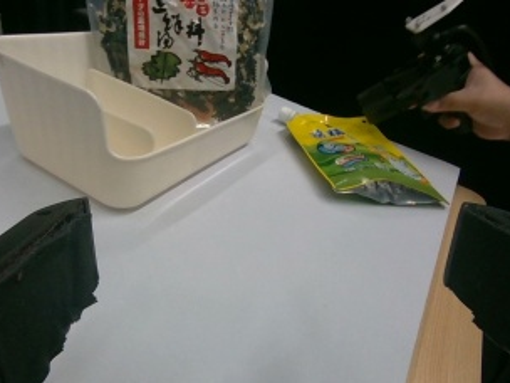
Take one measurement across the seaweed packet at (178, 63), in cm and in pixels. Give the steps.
Actual size ≈ 15.1 cm
Endpoints: (108, 63), (265, 63)
Apparent size = 265 − 108 = 157 px
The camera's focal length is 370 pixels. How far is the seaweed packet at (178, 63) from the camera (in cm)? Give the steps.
Distance = focal length × actual size ÷ apparent size = 370 × 15.1 ÷ 157 = 35.6 cm
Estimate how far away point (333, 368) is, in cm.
20.3
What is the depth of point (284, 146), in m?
0.438
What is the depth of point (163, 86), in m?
0.346
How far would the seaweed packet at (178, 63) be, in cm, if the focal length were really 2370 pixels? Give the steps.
Distance = focal length × actual size ÷ apparent size = 2370 × 15.1 ÷ 157 = 227.9 cm
